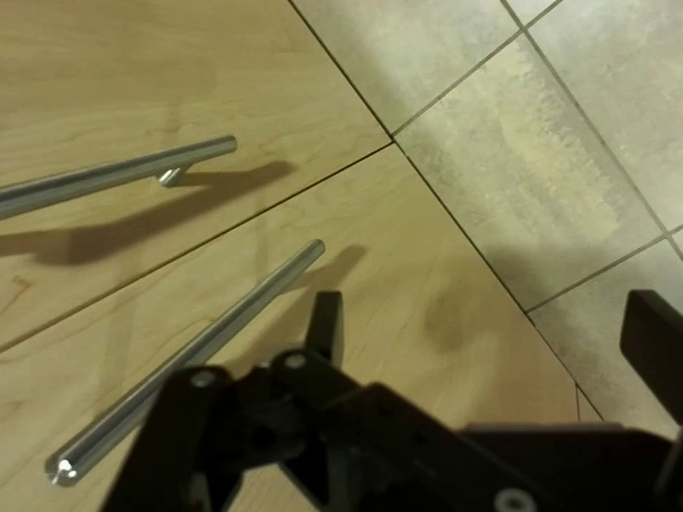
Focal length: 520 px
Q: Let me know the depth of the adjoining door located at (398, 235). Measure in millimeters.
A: 524 millimeters
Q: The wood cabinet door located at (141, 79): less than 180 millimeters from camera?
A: no
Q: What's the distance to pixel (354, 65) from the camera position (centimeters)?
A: 77.7 centimeters
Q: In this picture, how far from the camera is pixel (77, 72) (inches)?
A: 12.4 inches
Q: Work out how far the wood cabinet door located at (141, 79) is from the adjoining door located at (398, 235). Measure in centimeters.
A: 26.9 centimeters
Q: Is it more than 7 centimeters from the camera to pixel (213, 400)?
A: yes
